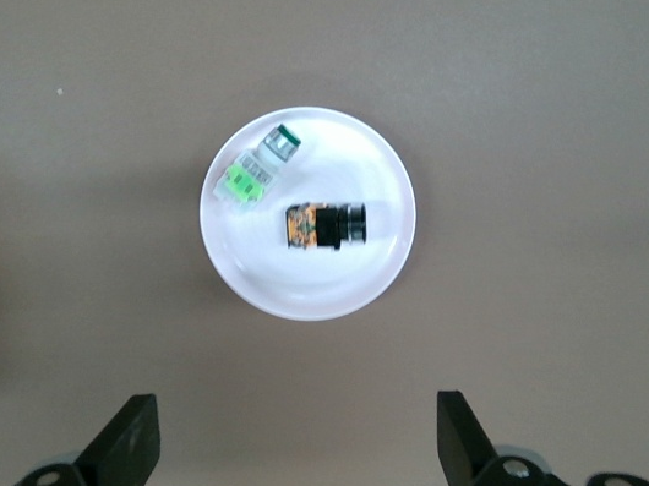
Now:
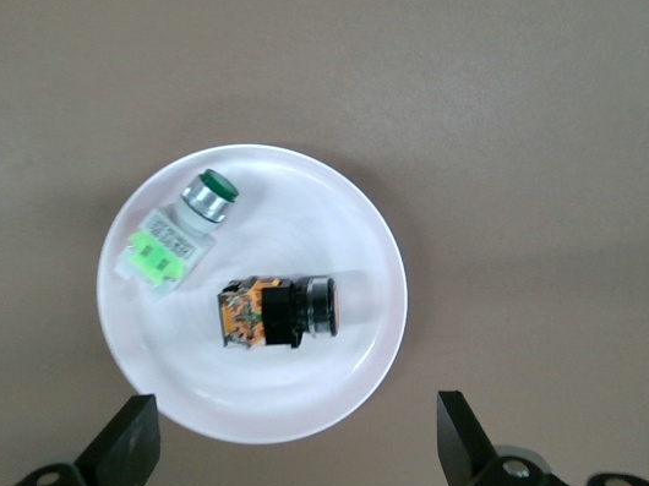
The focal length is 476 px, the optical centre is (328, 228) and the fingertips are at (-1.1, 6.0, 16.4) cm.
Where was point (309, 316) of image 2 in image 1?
[348, 228]
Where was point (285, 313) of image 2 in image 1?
[332, 225]
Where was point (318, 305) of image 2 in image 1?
[355, 221]
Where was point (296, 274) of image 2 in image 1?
[338, 201]
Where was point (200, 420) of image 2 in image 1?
[266, 302]
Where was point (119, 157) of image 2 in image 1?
[217, 113]
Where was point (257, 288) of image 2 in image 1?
[312, 208]
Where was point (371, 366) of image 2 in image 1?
[387, 267]
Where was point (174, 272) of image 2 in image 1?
[256, 194]
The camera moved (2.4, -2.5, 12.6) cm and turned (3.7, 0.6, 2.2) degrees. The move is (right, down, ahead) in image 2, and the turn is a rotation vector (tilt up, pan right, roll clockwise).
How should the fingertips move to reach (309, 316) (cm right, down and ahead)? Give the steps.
In image 1: (348, 228)
Lens distortion: small
Without the rotation = (348, 228) rotated by (-3.7, -0.6, -2.2) degrees = (344, 258)
Parallax in y = 258 - 316 = -58 px
Pixels from centre = 258 - 228 = 30 px
Depth = (focal length * move down - pixels from centre * move ahead) / parallax = (476 * (-2.5) - 30 * 12.6) / (-58) = (-1190 - 378) / (-58) = -1568 / (-58) = 27.0 cm
Right of the camera = (x - centre x) * depth / focal length = (309 - 328) * 27.0 / 476 = -1.1 cm
Down from the camera = (y - centre y) * depth / focal length = (316 - 228) * 27.0 / 476 = 5.0 cm
From the fingertips = (right, down, depth) - fingertips = (-1.1, 5.0, 27.0) - (-1.1, 6.0, 16.4) = (0.0, -1.0, 10.6) cm
Is that point where the fingertips would close? no
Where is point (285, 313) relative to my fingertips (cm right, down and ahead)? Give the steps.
In image 1: (332, 225)
Lens distortion: small
Without the rotation = (332, 225) rotated by (-3.7, -0.6, -2.2) degrees = (327, 256)
Parallax in y = 256 - 313 = -57 px
Pixels from centre = 256 - 228 = 28 px
Depth = (focal length * move down - pixels from centre * move ahead) / parallax = (476 * (-2.5) - 28 * 12.6) / (-57) = (-1190 - 352.8) / (-57) = -1542.8 / (-57) = 27.1 cm
Right of the camera = (x - centre x) * depth / focal length = (285 - 328) * 27.1 / 476 = -2.4 cm
Down from the camera = (y - centre y) * depth / focal length = (313 - 228) * 27.1 / 476 = 4.8 cm
From the fingertips = (right, down, depth) - fingertips = (-2.4, 4.8, 27.1) - (-1.1, 6.0, 16.4) = (-1.3, -1.2, 10.7) cm
Is that point where the fingertips would close? no
